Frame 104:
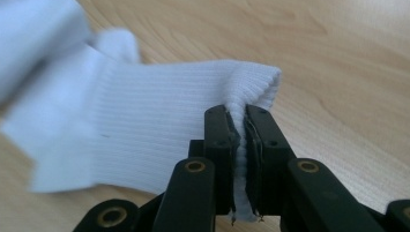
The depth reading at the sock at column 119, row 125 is sixteen centimetres.
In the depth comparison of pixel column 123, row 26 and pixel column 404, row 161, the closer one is pixel column 404, row 161.
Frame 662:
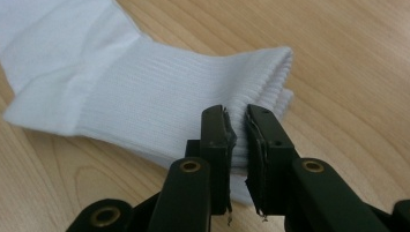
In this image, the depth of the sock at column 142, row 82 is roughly fourteen centimetres.
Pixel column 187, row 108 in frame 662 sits thirteen centimetres from the camera.
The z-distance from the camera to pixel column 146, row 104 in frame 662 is thirteen centimetres.
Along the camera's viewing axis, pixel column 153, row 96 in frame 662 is fourteen centimetres out.
